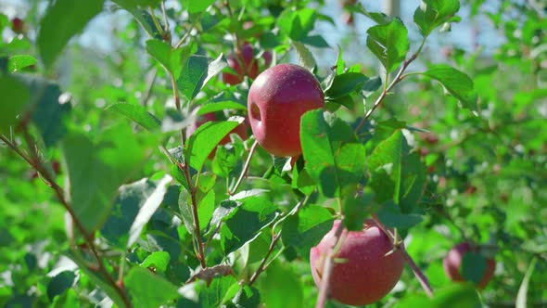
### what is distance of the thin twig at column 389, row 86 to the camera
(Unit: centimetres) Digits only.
82.5

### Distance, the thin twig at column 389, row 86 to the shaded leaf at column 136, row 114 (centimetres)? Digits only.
26.1

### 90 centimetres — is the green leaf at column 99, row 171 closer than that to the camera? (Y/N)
Y.

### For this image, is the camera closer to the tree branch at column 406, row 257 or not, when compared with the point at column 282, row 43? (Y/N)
Y.

